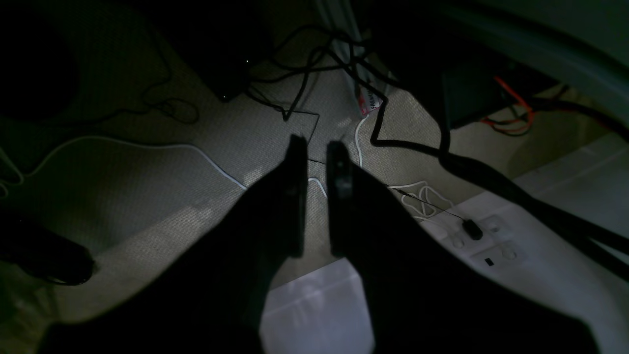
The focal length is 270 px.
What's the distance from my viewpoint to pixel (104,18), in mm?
418 mm.

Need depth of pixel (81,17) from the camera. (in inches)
16.1 in.

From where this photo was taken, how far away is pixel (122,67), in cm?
46.8 cm.

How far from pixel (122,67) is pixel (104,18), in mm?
77 mm.

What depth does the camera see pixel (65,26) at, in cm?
41.1 cm.

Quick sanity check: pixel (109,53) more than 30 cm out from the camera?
Yes.

